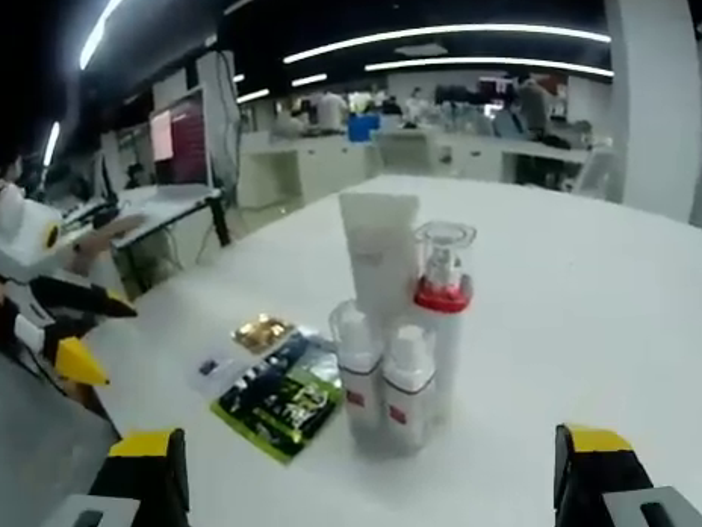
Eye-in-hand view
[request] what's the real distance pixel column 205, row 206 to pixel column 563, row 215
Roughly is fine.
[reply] 87 centimeters
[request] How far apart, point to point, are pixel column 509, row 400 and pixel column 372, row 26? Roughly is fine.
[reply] 510 centimeters
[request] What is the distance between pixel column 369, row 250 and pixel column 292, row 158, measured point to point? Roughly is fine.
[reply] 347 centimeters
